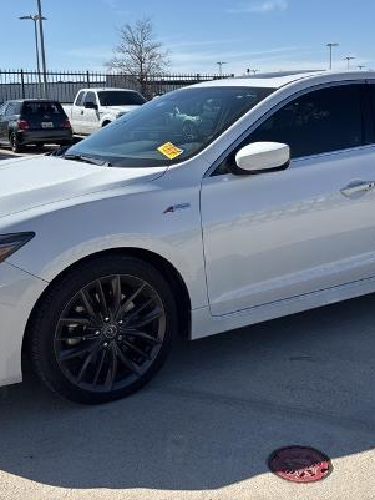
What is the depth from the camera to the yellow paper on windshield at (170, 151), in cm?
368.1
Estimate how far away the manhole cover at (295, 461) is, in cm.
274.6
